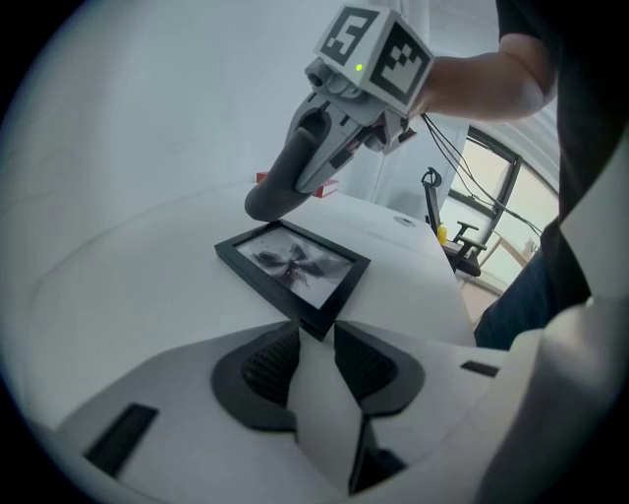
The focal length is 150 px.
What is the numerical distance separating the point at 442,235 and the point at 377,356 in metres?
1.546

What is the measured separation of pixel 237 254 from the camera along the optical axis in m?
0.151

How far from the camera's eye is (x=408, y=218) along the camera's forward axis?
0.417 m

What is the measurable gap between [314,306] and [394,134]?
0.182 meters

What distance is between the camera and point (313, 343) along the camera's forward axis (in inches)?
4.01

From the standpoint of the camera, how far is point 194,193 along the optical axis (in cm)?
31.9

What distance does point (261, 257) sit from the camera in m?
0.161

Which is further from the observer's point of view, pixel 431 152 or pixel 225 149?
pixel 431 152

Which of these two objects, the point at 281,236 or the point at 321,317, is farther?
the point at 281,236

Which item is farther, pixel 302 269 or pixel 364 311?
pixel 302 269

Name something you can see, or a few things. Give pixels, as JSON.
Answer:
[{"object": "white table", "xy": [147, 286]}]

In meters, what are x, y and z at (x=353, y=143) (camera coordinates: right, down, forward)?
(0.037, -0.108, 0.126)

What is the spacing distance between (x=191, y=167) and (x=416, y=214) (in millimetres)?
1956

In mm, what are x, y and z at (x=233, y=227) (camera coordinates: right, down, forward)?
(-132, -37, 217)

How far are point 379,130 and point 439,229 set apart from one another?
4.682 feet

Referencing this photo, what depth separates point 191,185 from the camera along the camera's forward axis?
30.2 centimetres

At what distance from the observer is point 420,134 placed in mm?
1106

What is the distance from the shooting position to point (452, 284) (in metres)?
0.183
